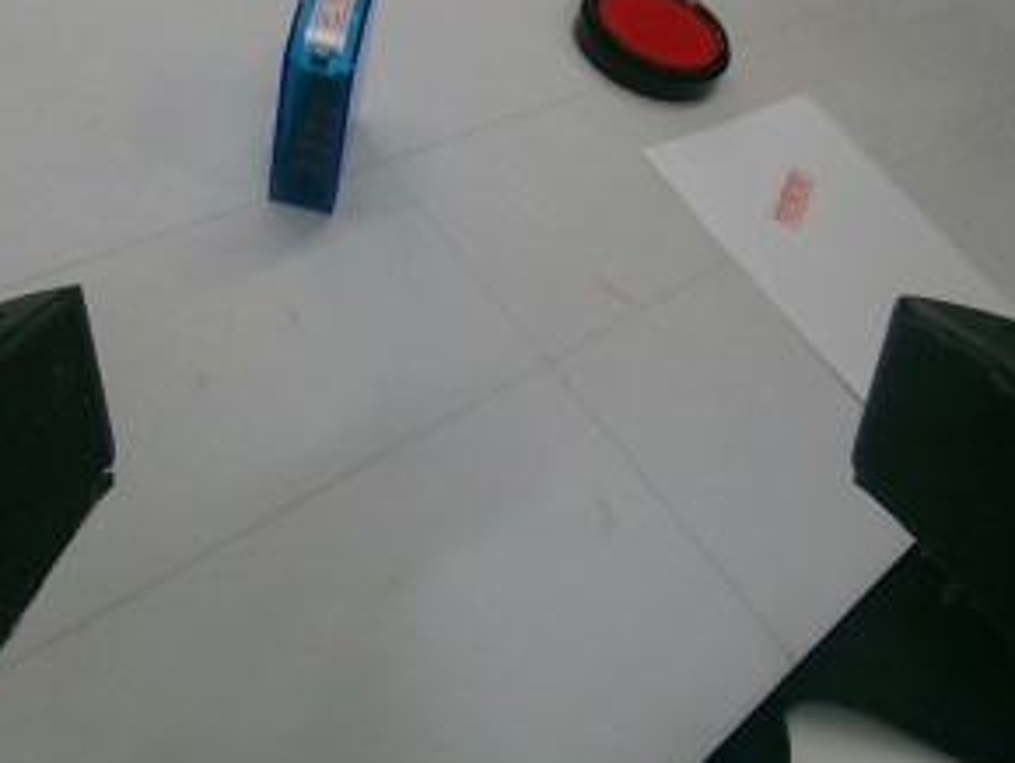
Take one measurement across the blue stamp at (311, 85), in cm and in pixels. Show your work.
True size ≈ 1.9 cm
Edge pixels: (282, 80), (351, 93)
Size in pixels = √((351 − 282)² + (93 − 80)²) = 70 px
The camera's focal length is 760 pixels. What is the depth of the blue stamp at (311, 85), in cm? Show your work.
Distance = focal length × true size / size in pixels = 760 × 1.9 / 70 = 20.6 cm
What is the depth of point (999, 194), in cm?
34.3
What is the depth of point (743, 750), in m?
0.198
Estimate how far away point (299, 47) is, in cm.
20.4
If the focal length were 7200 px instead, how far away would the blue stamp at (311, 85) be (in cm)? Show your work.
Distance = focal length × true size / size in pixels = 7200 × 1.9 / 70 = 195.4 cm
